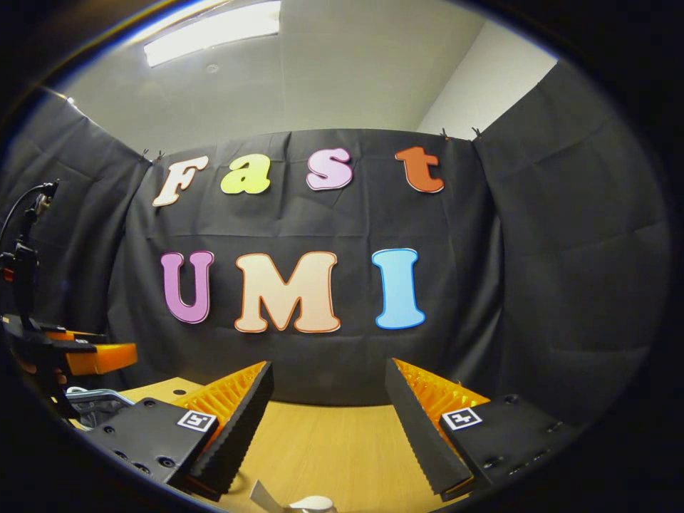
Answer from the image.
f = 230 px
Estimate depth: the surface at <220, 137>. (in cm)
about 216.2 centimeters

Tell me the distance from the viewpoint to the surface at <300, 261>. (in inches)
about 32.0 inches

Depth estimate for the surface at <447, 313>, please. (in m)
about 0.758 meters

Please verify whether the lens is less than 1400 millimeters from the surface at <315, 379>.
yep

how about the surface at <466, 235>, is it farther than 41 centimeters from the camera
yep

